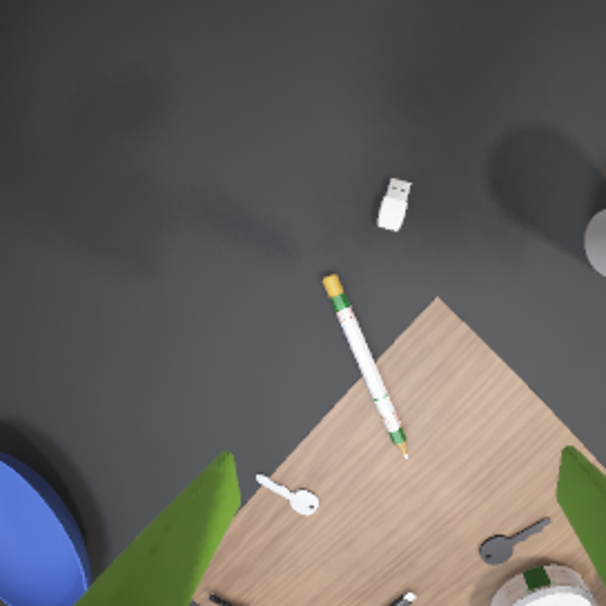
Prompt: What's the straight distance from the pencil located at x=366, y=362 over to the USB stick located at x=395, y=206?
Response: approximately 0.094 m

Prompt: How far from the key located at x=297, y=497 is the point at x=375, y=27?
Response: approximately 0.315 m

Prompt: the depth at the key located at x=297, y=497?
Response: approximately 0.293 m

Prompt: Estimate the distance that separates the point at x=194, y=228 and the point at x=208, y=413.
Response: approximately 0.122 m

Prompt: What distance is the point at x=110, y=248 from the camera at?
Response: approximately 0.304 m

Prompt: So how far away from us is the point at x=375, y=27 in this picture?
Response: approximately 0.260 m

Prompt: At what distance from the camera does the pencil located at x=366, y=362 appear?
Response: approximately 0.270 m

